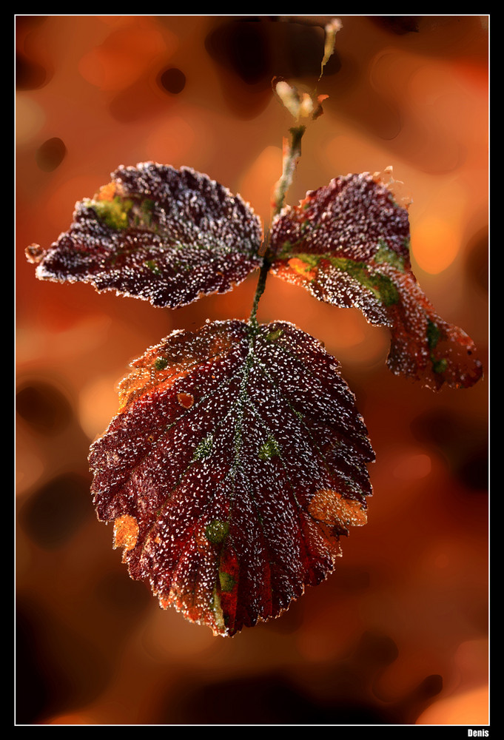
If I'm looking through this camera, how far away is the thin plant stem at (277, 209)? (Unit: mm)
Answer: I'd estimate 83 millimeters.
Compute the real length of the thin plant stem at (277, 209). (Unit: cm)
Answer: It's about 3.3 centimeters long.
